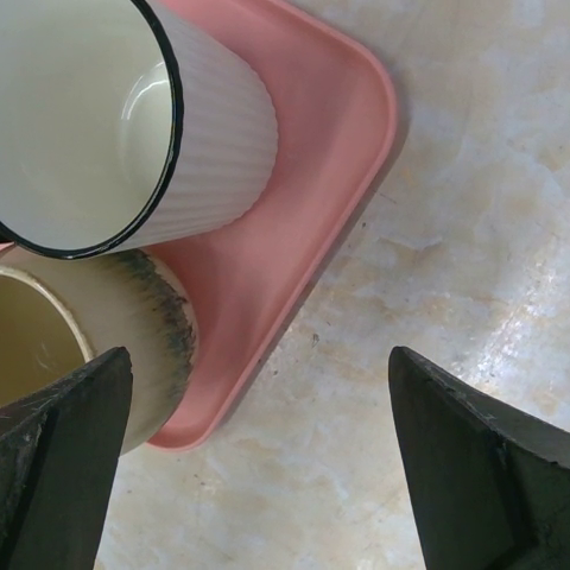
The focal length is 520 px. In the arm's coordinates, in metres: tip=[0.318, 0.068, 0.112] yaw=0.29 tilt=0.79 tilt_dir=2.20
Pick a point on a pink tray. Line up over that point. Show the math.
Pink tray: pixel (246, 266)
Spot straight below the gripper: (330, 305)
Error right in the picture: about -0.042 m
Error up in the picture: about 0.017 m
Picture right, in the arm's axes = (cos(yaw), sin(yaw)) = (cos(0.29), sin(0.29)) = (0.958, 0.286)
Picture up, in the arm's axes = (-sin(yaw), cos(yaw)) = (-0.286, 0.958)
Move = error right * picture right + error up * picture up = -0.042 * (0.958, 0.286) + 0.017 * (-0.286, 0.958) = (-0.045, 0.004) m
New position = tip + move = (0.318, 0.068) + (-0.045, 0.004) = (0.273, 0.072) m
Distance to move = sqrt((-0.045)^2 + 0.004^2) = 0.045 m
Already lined up (within 0.02 m)? 0.045 >= 0.02, so no
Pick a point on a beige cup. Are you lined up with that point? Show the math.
Beige cup: pixel (33, 311)
Spot straight below the gripper: (330, 305)
Error right in the picture: about -0.121 m
Error up in the picture: about -0.001 m
Picture right, in the arm's axes = (cos(yaw), sin(yaw)) = (cos(0.29), sin(0.29)) = (0.958, 0.286)
Picture up, in the arm's axes = (-sin(yaw), cos(yaw)) = (-0.286, 0.958)
Move = error right * picture right + error up * picture up = -0.121 * (0.958, 0.286) + (-0.001) * (-0.286, 0.958) = (-0.116, -0.036) m
New position = tip + move = (0.318, 0.068) + (-0.116, -0.036) = (0.202, 0.032) m
Distance to move = sqrt((-0.116)^2 + (-0.036)^2) = 0.121 m
Lined up (within 0.02 m)? 0.121 >= 0.02, so no
